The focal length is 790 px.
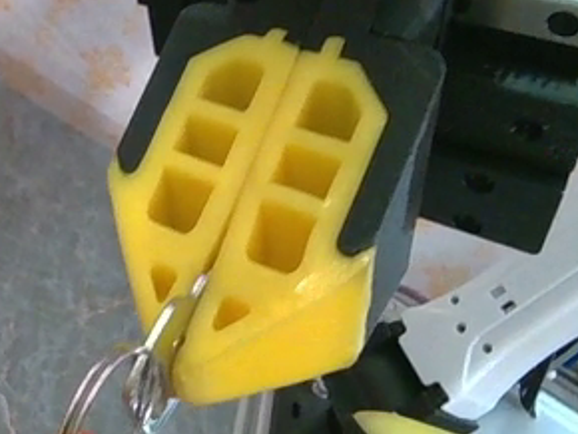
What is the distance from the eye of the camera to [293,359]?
0.462 feet

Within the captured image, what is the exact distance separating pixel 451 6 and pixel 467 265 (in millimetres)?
726

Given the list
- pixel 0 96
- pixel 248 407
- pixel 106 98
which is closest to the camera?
pixel 248 407

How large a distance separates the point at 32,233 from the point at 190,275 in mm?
495

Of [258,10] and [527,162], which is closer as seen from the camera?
[258,10]

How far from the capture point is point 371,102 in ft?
0.45

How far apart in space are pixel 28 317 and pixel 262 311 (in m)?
0.44

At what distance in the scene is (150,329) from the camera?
0.426 feet

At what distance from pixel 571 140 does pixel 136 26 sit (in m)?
0.64

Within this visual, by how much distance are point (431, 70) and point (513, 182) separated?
49 mm

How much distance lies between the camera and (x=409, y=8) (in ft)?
0.47

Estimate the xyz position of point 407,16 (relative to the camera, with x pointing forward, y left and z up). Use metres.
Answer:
(0.143, -0.021, 0.036)

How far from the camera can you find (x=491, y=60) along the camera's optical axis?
0.17 meters

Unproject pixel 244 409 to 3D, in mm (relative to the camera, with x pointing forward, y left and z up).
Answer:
(604, 36, -144)

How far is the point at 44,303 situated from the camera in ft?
1.81

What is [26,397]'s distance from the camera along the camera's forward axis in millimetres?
488

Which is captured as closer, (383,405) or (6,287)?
(383,405)

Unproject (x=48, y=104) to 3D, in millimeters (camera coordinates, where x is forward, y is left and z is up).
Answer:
(793, 252, 118)

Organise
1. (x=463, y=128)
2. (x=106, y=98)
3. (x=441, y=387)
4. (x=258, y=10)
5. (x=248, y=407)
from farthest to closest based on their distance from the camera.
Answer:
(x=106, y=98)
(x=248, y=407)
(x=441, y=387)
(x=463, y=128)
(x=258, y=10)

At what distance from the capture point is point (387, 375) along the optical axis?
50.3cm

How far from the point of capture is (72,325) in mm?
555

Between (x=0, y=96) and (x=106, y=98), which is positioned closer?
(x=0, y=96)

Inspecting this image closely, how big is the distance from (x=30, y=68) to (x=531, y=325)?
0.54m
